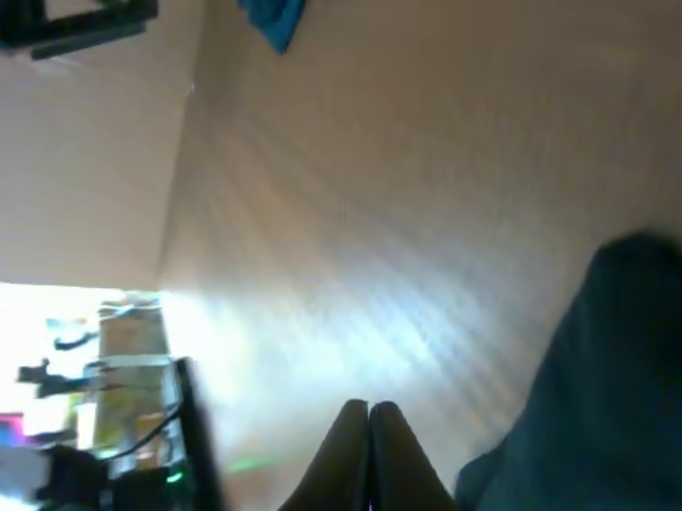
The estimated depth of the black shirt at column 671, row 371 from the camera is twelve centimetres.
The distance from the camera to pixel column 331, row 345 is thirty centimetres.
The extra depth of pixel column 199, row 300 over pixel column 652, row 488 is fifty centimetres.
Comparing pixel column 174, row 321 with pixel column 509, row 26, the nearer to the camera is pixel column 509, row 26.
